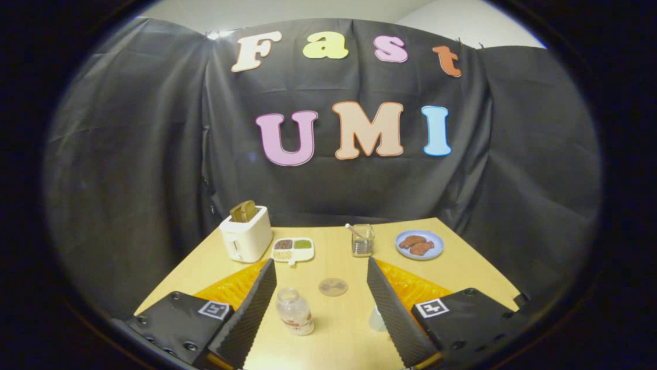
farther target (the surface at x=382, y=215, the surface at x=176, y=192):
surface at x=382, y=215
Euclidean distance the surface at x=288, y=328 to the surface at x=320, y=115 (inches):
35
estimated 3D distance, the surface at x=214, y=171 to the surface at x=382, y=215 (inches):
36
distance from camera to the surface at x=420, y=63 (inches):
29
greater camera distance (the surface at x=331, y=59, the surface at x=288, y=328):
surface at x=331, y=59
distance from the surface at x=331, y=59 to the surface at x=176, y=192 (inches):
41
